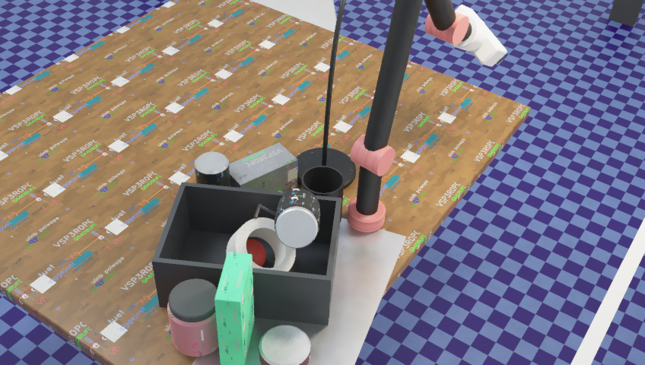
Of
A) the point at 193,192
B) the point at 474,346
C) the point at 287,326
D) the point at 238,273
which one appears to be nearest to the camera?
the point at 238,273

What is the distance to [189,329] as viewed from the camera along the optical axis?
1.166 meters

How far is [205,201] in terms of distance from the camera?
137.8 centimetres

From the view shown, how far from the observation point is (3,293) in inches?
52.39

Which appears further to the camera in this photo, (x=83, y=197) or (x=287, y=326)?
(x=83, y=197)

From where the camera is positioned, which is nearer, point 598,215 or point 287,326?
point 287,326

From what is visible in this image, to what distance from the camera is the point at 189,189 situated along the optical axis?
1363mm

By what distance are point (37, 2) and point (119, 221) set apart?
2.657 metres

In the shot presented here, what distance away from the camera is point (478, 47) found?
1473 millimetres

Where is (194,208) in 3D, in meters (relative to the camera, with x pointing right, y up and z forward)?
(-0.244, -0.050, 1.395)

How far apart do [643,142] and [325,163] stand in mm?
1976

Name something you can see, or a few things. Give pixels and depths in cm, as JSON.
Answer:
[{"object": "box", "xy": [235, 309], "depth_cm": 110.6}]

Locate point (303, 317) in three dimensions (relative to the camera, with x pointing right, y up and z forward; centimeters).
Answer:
(-3.2, -23.4, 127.3)

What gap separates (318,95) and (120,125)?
1.558ft

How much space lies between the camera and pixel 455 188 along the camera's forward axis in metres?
1.563

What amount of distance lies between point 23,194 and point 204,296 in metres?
0.548

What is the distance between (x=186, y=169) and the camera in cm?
157.3

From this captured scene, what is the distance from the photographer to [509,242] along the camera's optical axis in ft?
8.416
